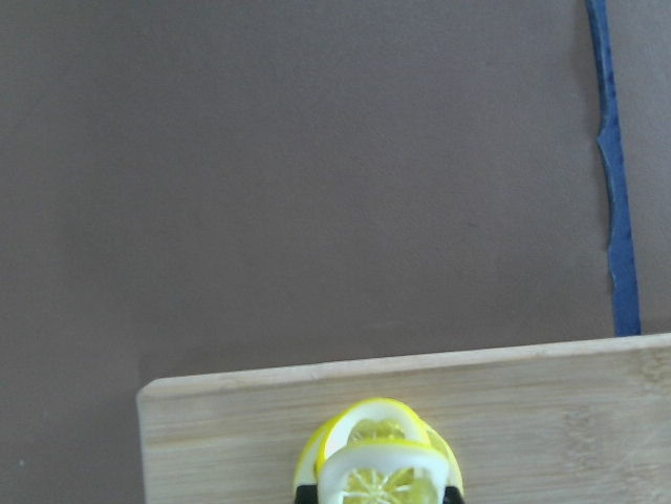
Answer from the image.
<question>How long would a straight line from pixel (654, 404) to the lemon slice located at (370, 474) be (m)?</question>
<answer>0.113 meters</answer>
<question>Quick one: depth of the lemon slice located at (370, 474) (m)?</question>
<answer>0.129 meters</answer>
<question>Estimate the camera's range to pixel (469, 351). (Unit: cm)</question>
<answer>18.7 centimeters</answer>
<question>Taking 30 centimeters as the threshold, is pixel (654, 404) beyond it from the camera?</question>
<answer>No</answer>
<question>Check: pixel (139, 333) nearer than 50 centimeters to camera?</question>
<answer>Yes</answer>
